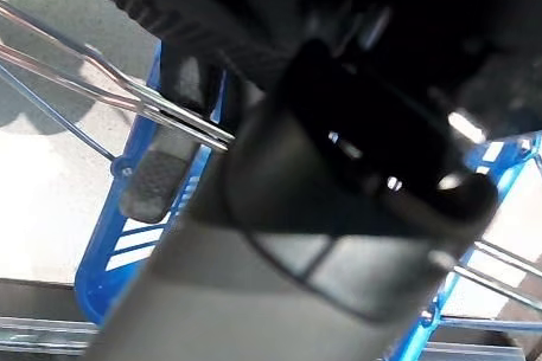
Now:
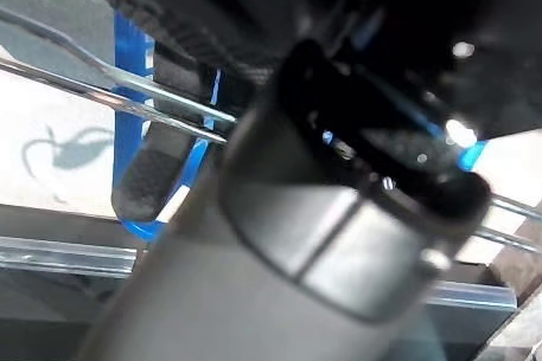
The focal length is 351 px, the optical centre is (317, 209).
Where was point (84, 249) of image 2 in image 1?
[71, 326]
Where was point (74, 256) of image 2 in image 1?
[60, 334]
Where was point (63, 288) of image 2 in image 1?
out of view
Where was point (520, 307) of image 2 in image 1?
out of view
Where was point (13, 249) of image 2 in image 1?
out of view
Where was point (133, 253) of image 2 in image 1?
hidden
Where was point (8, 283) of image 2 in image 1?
out of view
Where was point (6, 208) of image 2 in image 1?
out of view
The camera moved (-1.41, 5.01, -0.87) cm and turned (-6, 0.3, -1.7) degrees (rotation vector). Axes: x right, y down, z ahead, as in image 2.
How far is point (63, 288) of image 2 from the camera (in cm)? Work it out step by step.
Same point in image 1: out of view, so can't triangulate
Depth by eye ≈ 56.4 cm
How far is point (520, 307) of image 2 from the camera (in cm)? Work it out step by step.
Same point in image 1: out of view, so can't triangulate
Depth by eye ≈ 74.8 cm
